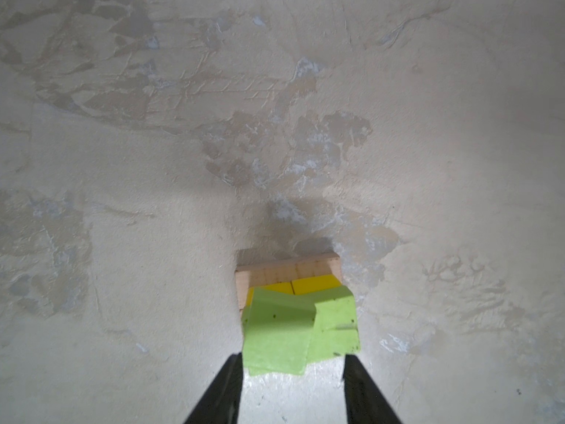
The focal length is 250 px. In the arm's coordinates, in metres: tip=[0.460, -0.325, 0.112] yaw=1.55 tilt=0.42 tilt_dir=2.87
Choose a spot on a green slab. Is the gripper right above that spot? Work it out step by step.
Green slab: at (279, 319)
Spot straight below the gripper: (287, 323)
Error right in the image ≈ -0.003 m
Error up in the image ≈ 0.000 m
Image right, in the arm's axes = (cos(yaw), sin(yaw)) = (cos(1.55), sin(1.55)) = (0.021, 1.000)
Image up, in the arm's axes = (-sin(yaw), cos(yaw)) = (-1.000, 0.021)
Move = error right * image right + error up * image up = -0.003 * (0.021, 1.000) + 0.000 * (-1.000, 0.021) = (0.000, -0.003) m
Target = tip + move = (0.460, -0.325) + (0.000, -0.003) = (0.460, -0.328) m
Length of the move = sqrt(0.000^2 + (-0.003)^2) = 0.003 m
Lined up (within 0.02 m)? 0.003 < 0.02, so yes
